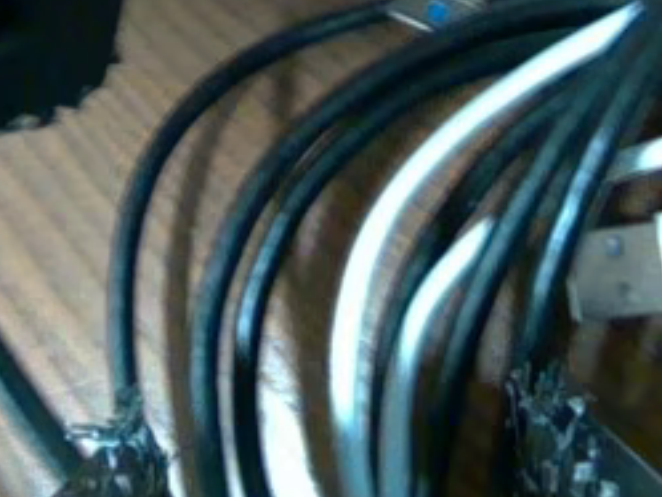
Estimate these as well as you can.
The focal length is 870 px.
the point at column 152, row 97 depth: 15 centimetres
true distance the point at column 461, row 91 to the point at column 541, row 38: 2 centimetres
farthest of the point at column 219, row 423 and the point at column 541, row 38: the point at column 219, row 423
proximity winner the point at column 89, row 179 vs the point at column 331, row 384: the point at column 331, row 384
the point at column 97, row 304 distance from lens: 15 centimetres
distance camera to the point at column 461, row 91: 13 centimetres
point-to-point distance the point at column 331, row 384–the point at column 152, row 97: 6 centimetres
